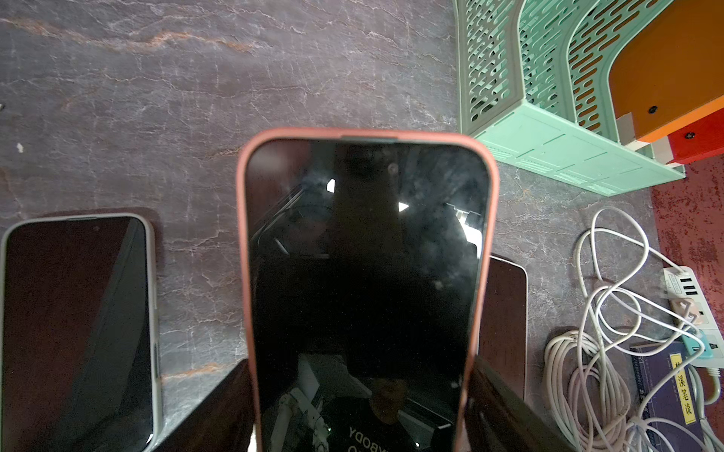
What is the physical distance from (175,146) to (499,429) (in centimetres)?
26.2

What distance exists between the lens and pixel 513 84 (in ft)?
0.868

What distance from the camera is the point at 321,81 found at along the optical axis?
0.899 feet

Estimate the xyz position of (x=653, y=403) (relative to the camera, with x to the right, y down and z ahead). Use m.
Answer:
(0.423, 0.241, 0.364)

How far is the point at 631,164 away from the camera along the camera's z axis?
33.7 centimetres

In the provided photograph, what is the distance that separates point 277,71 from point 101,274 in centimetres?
21.6

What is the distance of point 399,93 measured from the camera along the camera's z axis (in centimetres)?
31.0

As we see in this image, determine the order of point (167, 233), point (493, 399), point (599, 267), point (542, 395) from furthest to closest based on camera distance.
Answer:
point (599, 267), point (542, 395), point (167, 233), point (493, 399)

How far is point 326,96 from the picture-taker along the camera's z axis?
272 millimetres

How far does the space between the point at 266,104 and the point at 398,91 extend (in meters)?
0.159

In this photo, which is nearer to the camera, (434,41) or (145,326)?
(145,326)

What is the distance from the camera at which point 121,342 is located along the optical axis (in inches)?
6.62

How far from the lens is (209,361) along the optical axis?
19.0cm

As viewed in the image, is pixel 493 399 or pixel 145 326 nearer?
pixel 493 399

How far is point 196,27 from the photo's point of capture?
23.6 cm

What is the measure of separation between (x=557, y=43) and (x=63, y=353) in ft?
1.750

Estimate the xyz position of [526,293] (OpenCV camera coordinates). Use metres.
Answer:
(0.208, 0.081, 0.315)
